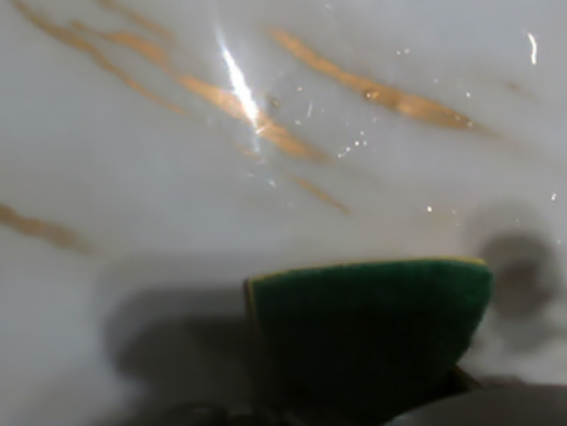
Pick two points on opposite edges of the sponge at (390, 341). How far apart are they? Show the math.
Real size ≈ 4.7 cm
Edge pixels: (267, 351), (471, 335)
Apparent size = √((471 - 267)² + (351 - 335)²) = 205 px
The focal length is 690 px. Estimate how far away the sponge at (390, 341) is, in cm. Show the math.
Distance = focal length · real size / apparent size = 690 · 4.7 / 205 = 15.8 cm
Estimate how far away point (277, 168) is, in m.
0.21
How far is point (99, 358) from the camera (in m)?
0.21
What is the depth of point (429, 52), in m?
0.21
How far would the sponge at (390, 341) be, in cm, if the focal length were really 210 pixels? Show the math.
Distance = focal length · real size / apparent size = 210 · 4.7 / 205 = 4.8 cm
